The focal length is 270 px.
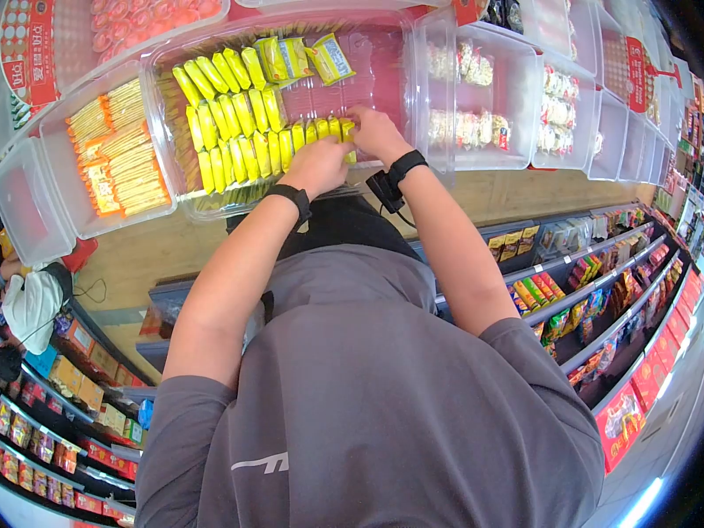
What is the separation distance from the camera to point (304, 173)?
394mm

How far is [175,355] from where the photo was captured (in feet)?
0.737

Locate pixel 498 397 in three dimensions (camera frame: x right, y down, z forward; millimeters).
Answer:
(128, 114, 188)

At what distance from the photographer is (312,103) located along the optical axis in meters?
0.486

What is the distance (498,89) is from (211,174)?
0.741 meters

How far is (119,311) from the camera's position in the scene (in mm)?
1503

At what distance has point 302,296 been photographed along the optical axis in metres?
0.367

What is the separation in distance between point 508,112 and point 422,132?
1.185ft

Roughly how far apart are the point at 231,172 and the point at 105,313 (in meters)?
2.103

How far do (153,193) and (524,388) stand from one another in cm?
62.5

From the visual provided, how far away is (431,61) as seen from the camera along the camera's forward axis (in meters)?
0.409

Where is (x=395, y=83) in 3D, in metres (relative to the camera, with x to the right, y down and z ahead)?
(0.105, -0.390, 0.492)

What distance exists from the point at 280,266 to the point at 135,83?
48.2cm

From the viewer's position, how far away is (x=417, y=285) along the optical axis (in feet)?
1.415

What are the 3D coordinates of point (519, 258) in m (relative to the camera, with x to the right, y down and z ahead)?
(1.392, -0.032, 1.945)

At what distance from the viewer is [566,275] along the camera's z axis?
1.826 metres

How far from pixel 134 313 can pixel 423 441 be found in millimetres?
2152

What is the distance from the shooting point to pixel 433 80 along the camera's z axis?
1.457 feet
